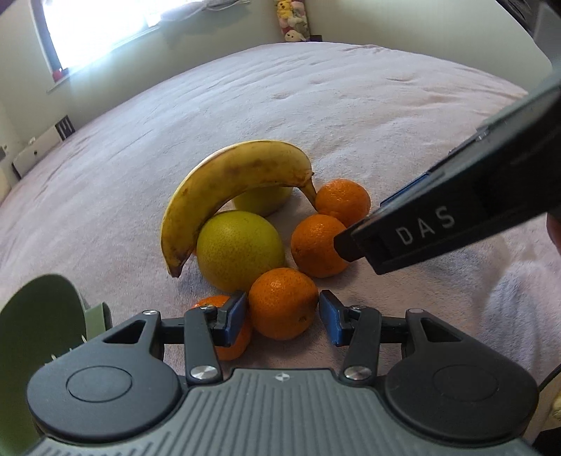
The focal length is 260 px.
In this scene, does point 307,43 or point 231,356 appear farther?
point 307,43

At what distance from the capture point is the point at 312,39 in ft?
6.454

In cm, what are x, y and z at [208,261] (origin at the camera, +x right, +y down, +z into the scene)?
(-5.1, 1.8, 17.8)

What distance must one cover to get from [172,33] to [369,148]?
2.216 meters

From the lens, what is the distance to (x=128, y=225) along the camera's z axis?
0.295 metres

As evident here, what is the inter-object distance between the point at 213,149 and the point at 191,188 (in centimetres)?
22.1

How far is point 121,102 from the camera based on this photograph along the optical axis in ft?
5.373

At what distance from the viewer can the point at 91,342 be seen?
0.063 metres

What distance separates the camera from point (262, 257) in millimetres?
177

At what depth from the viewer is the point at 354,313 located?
0.342 feet

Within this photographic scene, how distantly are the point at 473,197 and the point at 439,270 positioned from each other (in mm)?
149

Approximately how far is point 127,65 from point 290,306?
230.9 centimetres

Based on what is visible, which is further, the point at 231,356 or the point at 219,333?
the point at 231,356

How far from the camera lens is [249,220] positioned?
0.187 meters

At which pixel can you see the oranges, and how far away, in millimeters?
[282, 303], 139 millimeters

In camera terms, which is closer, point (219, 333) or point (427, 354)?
point (427, 354)

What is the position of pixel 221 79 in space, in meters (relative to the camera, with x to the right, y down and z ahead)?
(-0.204, -0.527, 0.759)

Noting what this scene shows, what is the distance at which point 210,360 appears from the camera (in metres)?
0.068
